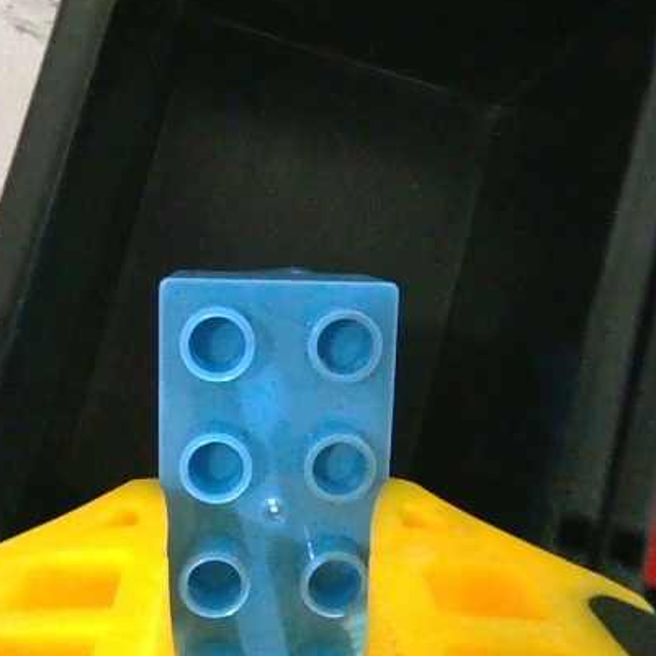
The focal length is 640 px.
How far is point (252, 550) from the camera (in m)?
0.09
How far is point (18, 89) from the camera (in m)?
0.19
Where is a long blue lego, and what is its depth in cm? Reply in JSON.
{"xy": [275, 427], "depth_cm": 8.4}
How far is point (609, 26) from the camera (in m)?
0.14
